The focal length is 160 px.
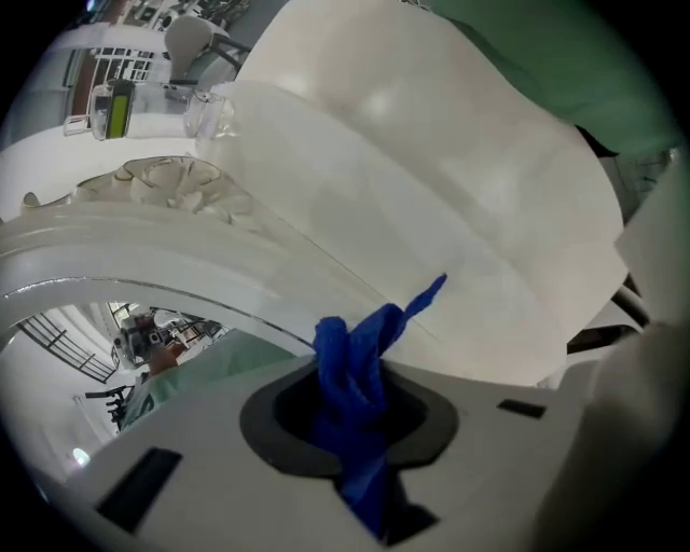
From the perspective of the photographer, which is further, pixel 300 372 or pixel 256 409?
pixel 300 372

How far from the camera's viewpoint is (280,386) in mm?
64

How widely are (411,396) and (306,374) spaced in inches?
1.99

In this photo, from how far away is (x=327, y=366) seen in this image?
0.258 ft

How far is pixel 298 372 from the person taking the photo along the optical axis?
0.076 m

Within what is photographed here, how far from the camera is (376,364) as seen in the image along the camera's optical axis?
3.21 inches

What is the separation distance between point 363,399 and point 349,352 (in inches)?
1.02

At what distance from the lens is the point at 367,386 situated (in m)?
0.077

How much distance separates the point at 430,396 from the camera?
0.055m

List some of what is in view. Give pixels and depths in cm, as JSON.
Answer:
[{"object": "cloth", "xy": [362, 356], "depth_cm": 8.2}]

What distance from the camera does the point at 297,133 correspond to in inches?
5.11

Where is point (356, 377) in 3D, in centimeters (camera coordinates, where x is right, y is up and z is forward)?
(0.7, -5.4, 7.9)

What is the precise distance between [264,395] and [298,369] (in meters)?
0.024

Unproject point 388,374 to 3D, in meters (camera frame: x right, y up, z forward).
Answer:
(0.024, -0.052, 0.077)

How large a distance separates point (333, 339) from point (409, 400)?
49mm

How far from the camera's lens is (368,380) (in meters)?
0.078
